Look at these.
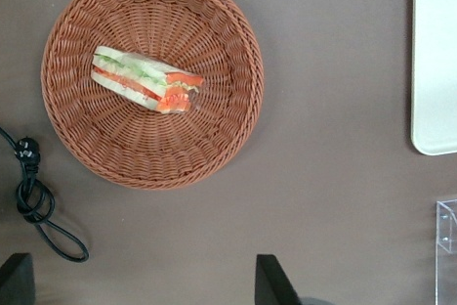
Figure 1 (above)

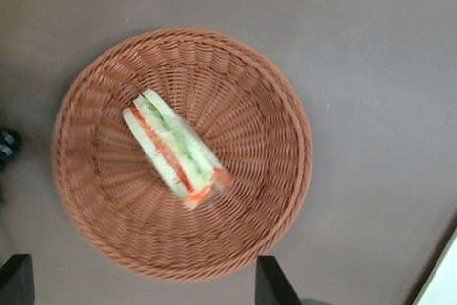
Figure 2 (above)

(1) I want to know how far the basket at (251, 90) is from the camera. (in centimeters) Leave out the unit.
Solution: 44.5
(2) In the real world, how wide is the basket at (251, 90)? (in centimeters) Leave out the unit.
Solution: 29.3
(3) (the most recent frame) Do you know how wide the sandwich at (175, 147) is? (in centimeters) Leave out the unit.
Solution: 5.6
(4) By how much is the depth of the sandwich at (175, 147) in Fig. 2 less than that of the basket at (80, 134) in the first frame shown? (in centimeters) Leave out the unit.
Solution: 15.5
